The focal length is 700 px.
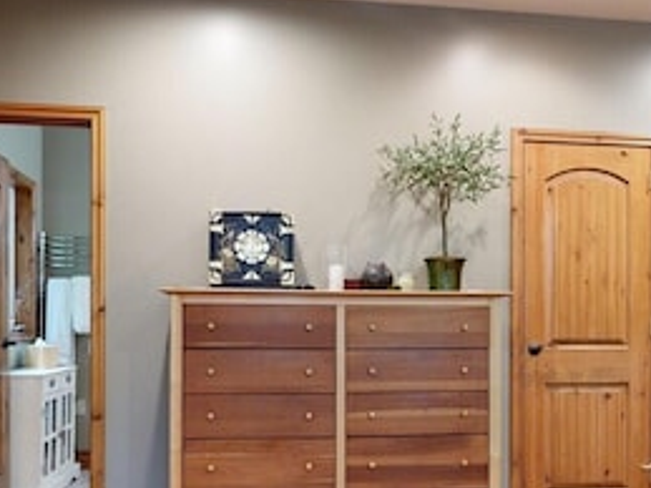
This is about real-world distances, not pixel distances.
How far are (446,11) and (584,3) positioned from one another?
2.22 ft

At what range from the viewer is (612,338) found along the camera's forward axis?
351 cm

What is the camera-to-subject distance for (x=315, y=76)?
3.51m

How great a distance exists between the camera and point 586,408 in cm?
345

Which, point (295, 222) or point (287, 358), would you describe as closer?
point (287, 358)

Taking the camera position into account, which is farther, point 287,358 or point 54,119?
point 54,119

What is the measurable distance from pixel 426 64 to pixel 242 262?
1.37m

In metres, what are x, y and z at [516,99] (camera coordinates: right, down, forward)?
(0.97, -0.72, 3.62)

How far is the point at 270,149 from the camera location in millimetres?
3438

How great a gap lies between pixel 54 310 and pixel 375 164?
3.18 m

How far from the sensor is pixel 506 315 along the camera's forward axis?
11.3ft

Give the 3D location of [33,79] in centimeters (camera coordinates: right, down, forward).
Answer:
(-134, -74, 337)

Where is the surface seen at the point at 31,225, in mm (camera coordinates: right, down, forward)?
(-1944, -105, 4740)

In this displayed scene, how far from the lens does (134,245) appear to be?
10.9 feet

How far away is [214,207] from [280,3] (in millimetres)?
1037

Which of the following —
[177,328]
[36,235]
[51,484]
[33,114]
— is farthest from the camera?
[36,235]

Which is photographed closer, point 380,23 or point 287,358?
point 287,358

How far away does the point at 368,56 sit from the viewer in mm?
3555

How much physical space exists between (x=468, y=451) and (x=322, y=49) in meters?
2.03

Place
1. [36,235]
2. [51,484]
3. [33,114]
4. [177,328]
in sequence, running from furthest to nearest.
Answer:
[36,235], [51,484], [33,114], [177,328]

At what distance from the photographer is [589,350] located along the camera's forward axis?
11.4 feet

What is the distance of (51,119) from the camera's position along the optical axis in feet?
11.1

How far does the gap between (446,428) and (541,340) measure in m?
0.86
